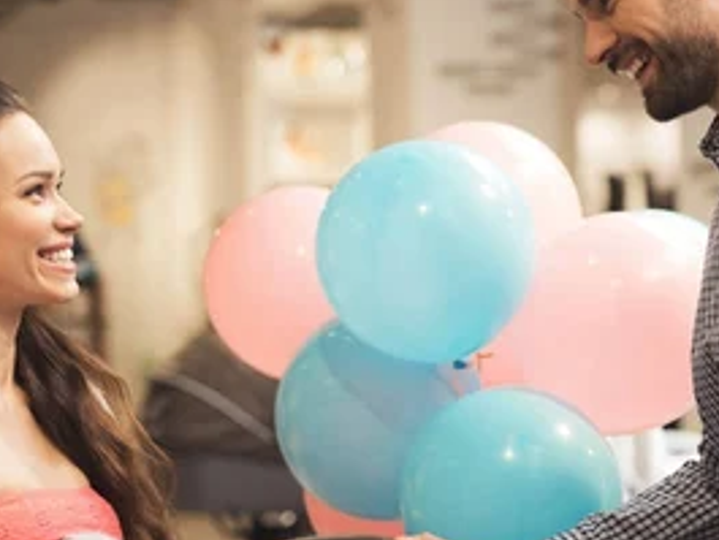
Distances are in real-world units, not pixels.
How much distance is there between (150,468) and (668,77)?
725mm

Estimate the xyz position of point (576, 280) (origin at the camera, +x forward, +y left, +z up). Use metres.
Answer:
(3.27, -0.35, -0.02)

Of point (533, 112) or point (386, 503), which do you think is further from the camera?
point (533, 112)

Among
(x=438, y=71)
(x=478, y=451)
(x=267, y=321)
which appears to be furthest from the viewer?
(x=438, y=71)

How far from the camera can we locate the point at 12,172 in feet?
6.70

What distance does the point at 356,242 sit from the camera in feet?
10.0

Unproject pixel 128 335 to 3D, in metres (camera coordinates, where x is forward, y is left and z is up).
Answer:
(14.89, 1.69, -0.48)

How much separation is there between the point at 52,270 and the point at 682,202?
19.3ft

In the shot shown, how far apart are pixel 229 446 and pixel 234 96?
658 cm

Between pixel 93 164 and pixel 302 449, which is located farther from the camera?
pixel 93 164

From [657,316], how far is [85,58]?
490 inches

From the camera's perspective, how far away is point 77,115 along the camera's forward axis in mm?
15129

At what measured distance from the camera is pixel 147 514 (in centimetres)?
215

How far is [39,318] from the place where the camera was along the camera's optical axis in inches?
87.8

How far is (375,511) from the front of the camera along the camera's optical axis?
3285 mm

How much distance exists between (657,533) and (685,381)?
1215 millimetres

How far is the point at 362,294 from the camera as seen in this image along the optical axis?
3059 mm

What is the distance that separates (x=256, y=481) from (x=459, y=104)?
3.90 metres

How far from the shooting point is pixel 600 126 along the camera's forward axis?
34.5ft

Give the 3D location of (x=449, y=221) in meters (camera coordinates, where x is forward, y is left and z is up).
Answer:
(3.01, -0.13, 0.07)

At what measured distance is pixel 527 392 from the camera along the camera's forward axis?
10.1 feet

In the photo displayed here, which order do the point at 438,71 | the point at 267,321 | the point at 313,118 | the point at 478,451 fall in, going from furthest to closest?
the point at 313,118 → the point at 438,71 → the point at 267,321 → the point at 478,451

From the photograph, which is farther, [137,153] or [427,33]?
[137,153]
